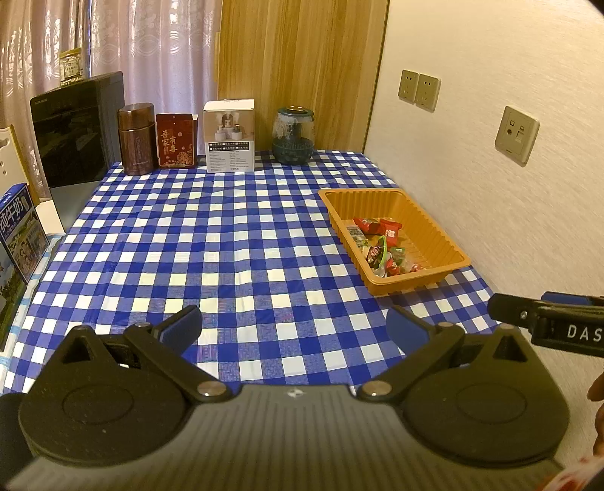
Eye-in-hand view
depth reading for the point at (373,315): 0.411 metres.
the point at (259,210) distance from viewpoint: 0.625 metres.
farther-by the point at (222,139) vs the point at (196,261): 0.225 metres.
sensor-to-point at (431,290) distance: 0.459 metres.
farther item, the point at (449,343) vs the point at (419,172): The point at (419,172).
